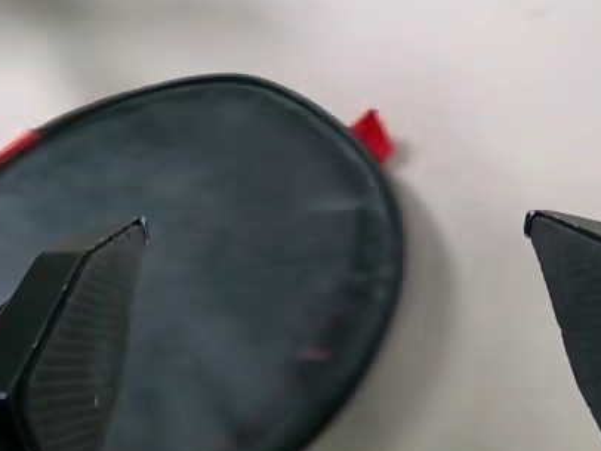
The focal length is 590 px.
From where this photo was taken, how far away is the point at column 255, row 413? 21 cm
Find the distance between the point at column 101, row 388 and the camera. 8 cm
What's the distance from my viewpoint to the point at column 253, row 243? 24 cm
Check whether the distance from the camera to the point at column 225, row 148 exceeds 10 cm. Yep
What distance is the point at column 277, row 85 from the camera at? 28 cm
